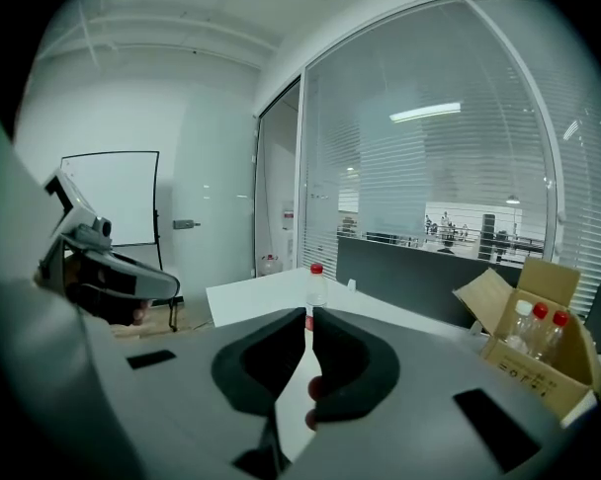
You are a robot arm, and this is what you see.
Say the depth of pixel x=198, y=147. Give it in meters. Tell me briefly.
Looks like 1.204 m.

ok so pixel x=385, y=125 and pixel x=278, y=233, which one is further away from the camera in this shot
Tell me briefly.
I think pixel x=278, y=233.

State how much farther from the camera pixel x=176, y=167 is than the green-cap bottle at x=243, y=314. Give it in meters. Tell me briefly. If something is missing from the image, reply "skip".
skip

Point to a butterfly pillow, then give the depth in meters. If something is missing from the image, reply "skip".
skip

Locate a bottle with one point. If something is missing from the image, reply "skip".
x=313, y=283

